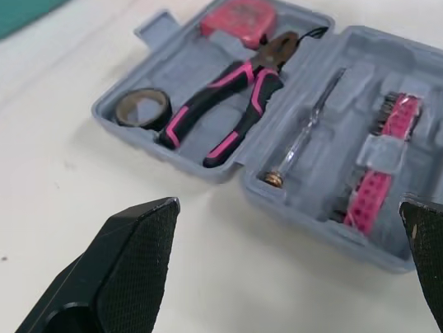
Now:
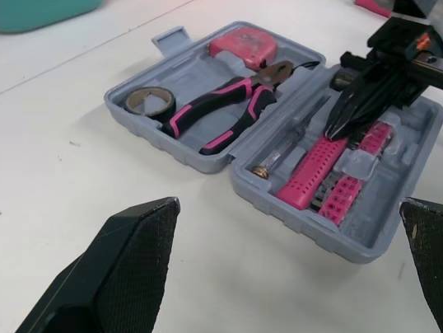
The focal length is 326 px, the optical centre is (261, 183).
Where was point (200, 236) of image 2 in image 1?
[216, 261]
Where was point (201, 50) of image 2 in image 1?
[192, 33]
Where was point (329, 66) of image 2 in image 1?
[340, 30]
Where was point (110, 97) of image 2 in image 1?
[98, 110]
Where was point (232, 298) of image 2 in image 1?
[258, 330]
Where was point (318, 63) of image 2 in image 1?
[326, 28]
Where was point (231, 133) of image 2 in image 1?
[236, 134]
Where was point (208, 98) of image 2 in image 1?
[206, 94]
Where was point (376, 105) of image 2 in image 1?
moved
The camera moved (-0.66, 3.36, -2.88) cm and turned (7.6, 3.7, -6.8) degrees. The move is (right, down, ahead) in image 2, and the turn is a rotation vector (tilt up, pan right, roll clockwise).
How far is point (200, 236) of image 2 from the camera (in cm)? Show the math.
In image 1: (216, 261)
Lens distortion: small
With the camera's turn undone = (216, 261) rotated by (-7.6, -3.7, 6.8) degrees = (180, 302)
Disparity in y = 302 − 236 = 66 px
Pixels from centre = 302 − 183 = 119 px
Depth = (focal length × move down − pixels from centre × move ahead) ÷ disparity = (326 × 3.36 − 119 × (-2.88)) ÷ 66 = (1095.36 − (-342.72)) ÷ 66 = 1438.08 ÷ 66 = 21.8 cm
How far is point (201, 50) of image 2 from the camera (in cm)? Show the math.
In image 1: (192, 33)
Lens distortion: small
With the camera's turn undone = (192, 33) rotated by (-7.6, -3.7, 6.8) degrees = (189, 73)
Disparity in y = 73 − 50 = 23 px
Pixels from centre = 73 − 183 = -110 px
Depth = (focal length × move down − pixels from centre × move ahead) ÷ disparity = (326 × 3.36 − (-110) × (-2.88)) ÷ 23 = (1095.36 − 316.8) ÷ 23 = 778.56 ÷ 23 = 33.9 cm
